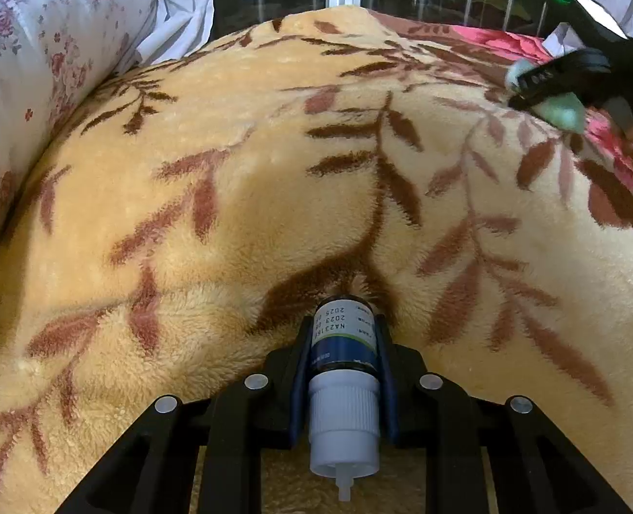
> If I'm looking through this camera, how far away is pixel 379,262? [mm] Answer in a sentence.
Measured from the camera, pixel 379,262 is 126 millimeters away.
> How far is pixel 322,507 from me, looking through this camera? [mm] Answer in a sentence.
The distance between the lens and pixel 322,507 is 75 millimeters.
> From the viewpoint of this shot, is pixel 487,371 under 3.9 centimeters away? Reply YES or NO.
NO.
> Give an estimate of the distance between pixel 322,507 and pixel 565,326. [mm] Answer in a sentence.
The distance of pixel 322,507 from pixel 565,326 is about 126 millimeters.
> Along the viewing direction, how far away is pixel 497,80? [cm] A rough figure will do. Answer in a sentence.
In camera coordinates, pixel 497,80 has a depth of 27 centimeters.
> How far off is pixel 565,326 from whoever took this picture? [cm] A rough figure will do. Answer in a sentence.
Pixel 565,326 is at a depth of 10 centimeters.
